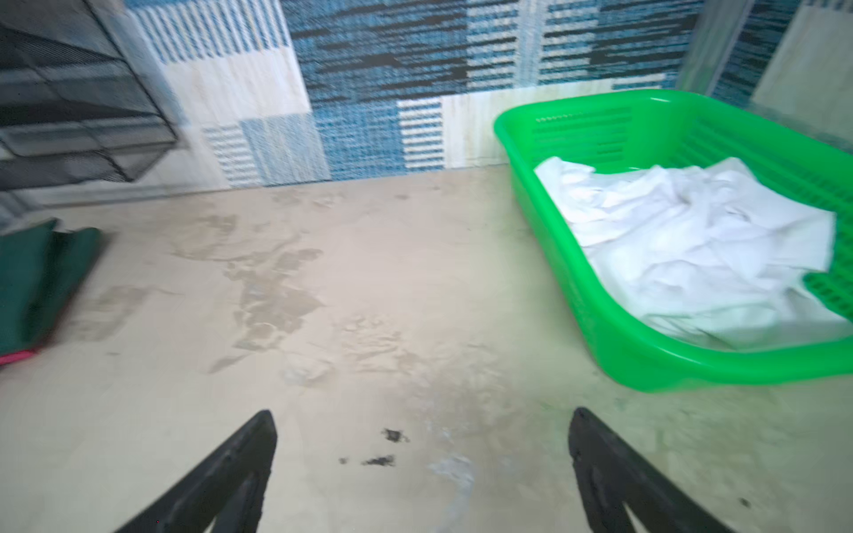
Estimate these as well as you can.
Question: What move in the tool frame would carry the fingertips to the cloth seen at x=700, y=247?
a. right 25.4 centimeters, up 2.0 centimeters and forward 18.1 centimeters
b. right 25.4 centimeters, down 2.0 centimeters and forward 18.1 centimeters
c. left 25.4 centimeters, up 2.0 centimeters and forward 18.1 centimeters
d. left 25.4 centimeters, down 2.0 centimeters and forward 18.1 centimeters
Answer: b. right 25.4 centimeters, down 2.0 centimeters and forward 18.1 centimeters

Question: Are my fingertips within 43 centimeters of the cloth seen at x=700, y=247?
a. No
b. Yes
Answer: b. Yes

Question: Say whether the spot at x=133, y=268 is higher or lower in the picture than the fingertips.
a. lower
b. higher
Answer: b. higher

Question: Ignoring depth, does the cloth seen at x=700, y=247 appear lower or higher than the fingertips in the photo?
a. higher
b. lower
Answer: a. higher

